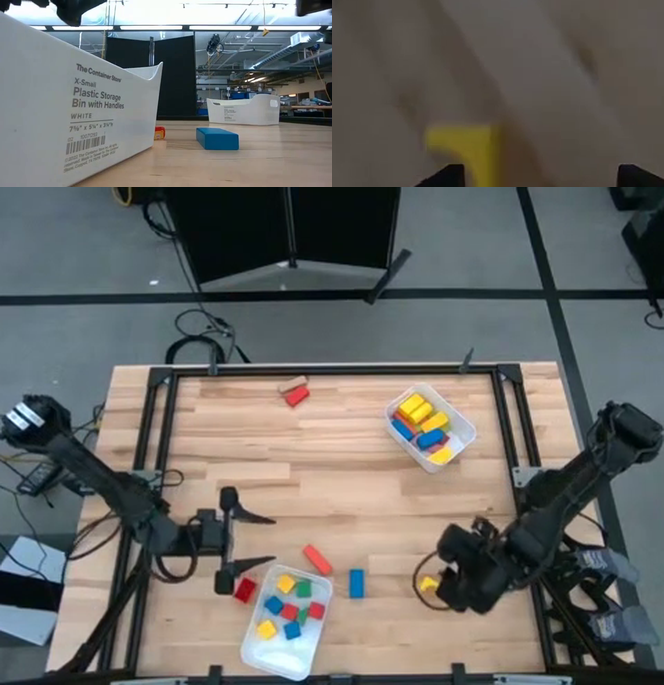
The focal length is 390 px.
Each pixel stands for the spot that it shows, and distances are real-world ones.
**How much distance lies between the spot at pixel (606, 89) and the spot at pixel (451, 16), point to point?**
89 mm

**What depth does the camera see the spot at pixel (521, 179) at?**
198 mm

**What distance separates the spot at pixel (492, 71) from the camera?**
205 mm

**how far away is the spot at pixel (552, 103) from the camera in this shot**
198 mm

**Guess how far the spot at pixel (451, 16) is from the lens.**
210 mm

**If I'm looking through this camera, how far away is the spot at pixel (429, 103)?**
209 mm

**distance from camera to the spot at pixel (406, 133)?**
210 mm

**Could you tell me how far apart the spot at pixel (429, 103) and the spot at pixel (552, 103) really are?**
65 mm

